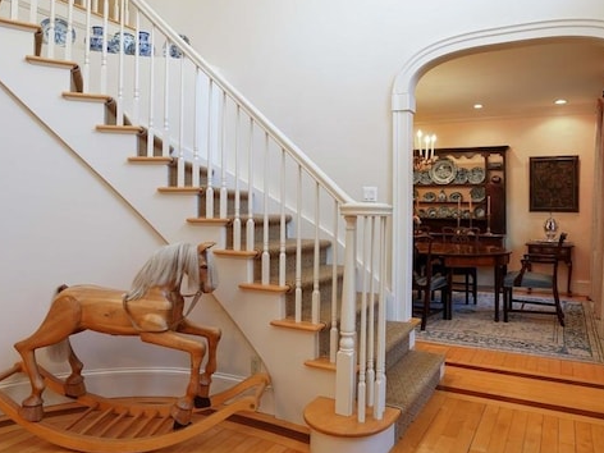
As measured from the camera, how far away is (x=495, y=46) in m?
2.90

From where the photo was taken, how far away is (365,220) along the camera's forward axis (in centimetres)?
210

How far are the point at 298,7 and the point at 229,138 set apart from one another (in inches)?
49.4

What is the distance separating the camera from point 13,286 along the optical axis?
2708mm

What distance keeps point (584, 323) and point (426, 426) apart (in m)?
3.08

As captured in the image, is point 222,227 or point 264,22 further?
point 264,22

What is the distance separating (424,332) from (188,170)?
2.72m

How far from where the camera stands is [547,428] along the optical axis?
7.97 feet

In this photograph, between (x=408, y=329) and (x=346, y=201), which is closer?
(x=346, y=201)

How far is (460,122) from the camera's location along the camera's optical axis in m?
6.93

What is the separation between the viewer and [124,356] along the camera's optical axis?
301cm

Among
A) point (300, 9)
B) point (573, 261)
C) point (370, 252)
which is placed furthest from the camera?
point (573, 261)

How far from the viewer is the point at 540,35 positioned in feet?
8.92

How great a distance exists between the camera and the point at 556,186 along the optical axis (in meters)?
6.21

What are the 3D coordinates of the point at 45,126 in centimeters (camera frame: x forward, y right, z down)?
(269, -150, -60)

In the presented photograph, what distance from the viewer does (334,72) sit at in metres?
3.44

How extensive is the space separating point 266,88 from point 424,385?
260 cm

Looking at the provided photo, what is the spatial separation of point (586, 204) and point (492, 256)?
109 inches

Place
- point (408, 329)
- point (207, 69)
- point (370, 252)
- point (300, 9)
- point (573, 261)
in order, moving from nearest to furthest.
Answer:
point (370, 252) → point (207, 69) → point (408, 329) → point (300, 9) → point (573, 261)

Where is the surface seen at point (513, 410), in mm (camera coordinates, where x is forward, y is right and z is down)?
(2657, 1290, 1111)

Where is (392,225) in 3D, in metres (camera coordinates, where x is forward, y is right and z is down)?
(3.21, 0.67, -0.01)

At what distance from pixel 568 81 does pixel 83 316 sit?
17.7 ft
